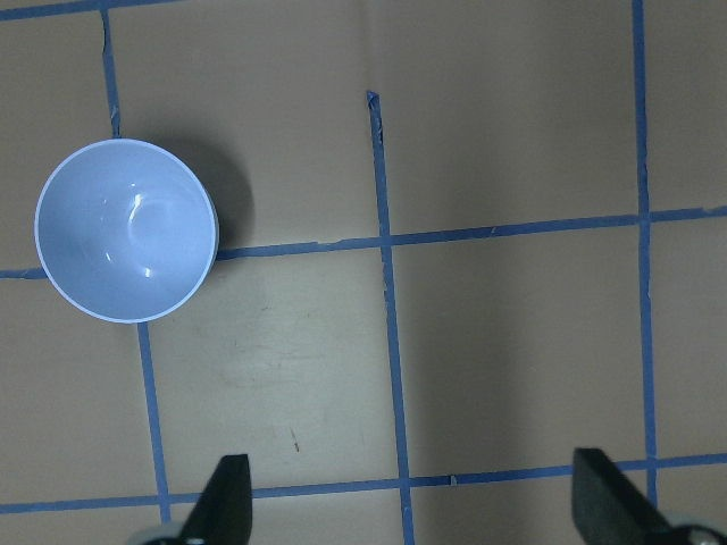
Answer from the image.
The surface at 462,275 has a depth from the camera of 0.49 meters.
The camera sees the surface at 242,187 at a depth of 0.49 meters.
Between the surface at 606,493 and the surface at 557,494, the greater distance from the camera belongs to the surface at 557,494.
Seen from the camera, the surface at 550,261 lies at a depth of 0.49 meters.
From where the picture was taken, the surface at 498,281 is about 0.49 meters away.
